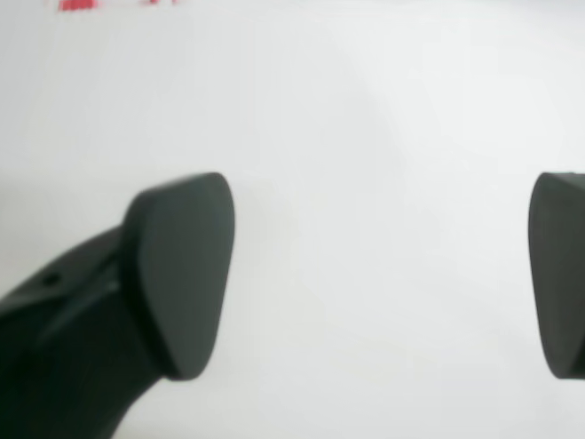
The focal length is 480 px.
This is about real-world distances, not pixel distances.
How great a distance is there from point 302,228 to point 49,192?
0.148 m

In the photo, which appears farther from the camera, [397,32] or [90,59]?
[90,59]

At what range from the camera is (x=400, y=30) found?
22.2 cm

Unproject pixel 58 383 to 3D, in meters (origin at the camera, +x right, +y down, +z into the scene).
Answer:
(-0.031, 0.023, 0.073)

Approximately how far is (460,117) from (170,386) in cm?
19.5

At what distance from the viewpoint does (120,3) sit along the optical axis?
0.918ft

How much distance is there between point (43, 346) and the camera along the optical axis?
7.1 cm

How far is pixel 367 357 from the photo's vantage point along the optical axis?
0.717ft

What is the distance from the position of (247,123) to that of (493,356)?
16.1 cm

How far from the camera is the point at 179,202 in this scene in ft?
0.306

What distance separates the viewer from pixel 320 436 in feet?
0.738

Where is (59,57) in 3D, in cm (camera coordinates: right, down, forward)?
(-12.2, -8.7, 29.3)

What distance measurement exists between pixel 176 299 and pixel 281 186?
15.3 centimetres

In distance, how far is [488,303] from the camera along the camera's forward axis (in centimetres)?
19.8

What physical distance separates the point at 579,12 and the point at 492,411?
0.583 ft

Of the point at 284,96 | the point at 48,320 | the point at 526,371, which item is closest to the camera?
the point at 48,320

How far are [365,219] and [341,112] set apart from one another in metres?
0.052

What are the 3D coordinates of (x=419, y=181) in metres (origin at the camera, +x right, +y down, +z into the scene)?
(0.058, -0.017, 0.214)

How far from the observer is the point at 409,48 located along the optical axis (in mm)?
219

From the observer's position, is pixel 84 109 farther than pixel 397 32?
Yes

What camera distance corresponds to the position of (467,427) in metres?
0.198

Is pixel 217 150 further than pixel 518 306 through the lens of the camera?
Yes

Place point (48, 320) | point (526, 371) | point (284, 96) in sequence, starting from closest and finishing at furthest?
1. point (48, 320)
2. point (526, 371)
3. point (284, 96)
